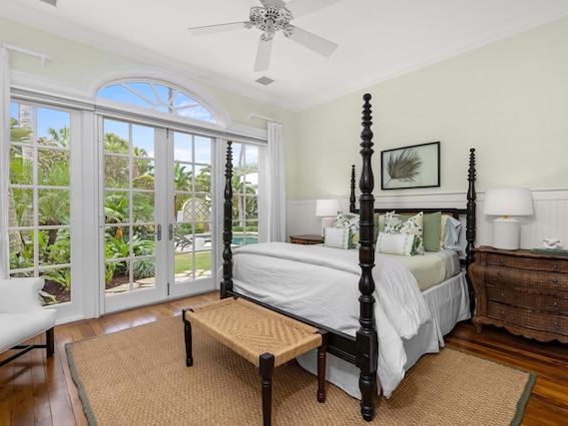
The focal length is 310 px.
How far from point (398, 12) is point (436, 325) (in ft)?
9.06

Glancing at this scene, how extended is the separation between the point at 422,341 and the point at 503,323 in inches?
36.2

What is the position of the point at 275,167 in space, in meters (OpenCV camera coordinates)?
(-0.14, -0.72, 4.78)

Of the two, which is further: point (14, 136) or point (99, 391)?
point (14, 136)

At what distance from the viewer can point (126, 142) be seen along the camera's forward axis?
11.8 ft

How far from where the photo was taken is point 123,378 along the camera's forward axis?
2.15m

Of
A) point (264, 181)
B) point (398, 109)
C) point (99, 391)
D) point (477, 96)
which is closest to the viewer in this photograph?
point (99, 391)

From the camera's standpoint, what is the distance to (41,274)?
10.2ft

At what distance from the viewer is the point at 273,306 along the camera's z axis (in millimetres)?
2444

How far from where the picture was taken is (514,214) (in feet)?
8.66

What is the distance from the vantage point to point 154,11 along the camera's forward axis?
9.27 feet

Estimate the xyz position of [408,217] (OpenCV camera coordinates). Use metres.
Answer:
(1.39, 0.05, 3.38)

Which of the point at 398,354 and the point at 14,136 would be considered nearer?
the point at 398,354

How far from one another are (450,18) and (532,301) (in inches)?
104

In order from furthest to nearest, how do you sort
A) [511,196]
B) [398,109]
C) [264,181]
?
[264,181] → [398,109] → [511,196]

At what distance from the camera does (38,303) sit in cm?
237

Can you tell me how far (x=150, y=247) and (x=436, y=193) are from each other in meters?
3.49

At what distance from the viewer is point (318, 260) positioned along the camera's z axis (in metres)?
2.23

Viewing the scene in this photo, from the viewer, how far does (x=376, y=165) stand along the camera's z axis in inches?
162

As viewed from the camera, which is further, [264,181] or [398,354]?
[264,181]

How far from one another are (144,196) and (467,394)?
3641 millimetres

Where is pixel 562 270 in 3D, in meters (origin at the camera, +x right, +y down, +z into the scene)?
(2.17, 0.45, 2.34)

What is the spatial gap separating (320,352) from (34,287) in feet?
7.28
